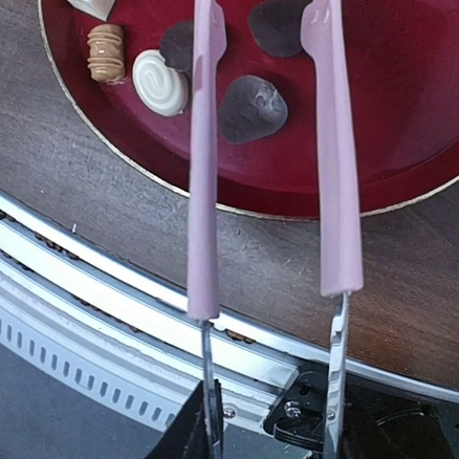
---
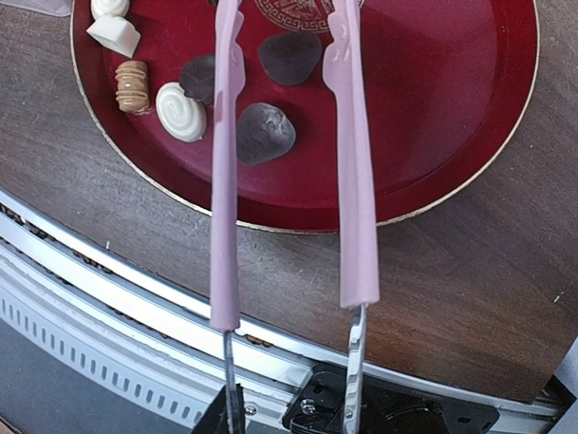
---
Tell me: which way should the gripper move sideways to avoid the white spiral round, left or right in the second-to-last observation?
right
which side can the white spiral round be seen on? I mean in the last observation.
left
